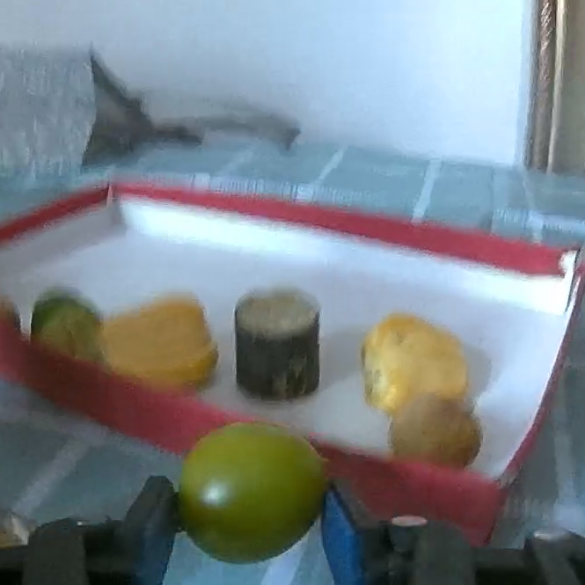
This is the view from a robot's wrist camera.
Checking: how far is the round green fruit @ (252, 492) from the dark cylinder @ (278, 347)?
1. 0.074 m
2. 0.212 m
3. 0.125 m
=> 3.
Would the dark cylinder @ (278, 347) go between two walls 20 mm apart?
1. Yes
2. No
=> 2.
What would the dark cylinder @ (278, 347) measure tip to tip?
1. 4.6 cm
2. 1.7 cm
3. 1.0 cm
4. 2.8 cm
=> 1.
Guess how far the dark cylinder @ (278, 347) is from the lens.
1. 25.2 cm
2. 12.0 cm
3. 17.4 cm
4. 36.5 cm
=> 1.
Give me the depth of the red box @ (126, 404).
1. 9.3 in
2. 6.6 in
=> 1.
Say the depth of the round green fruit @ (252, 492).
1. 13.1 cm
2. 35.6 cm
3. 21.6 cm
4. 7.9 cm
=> 1.
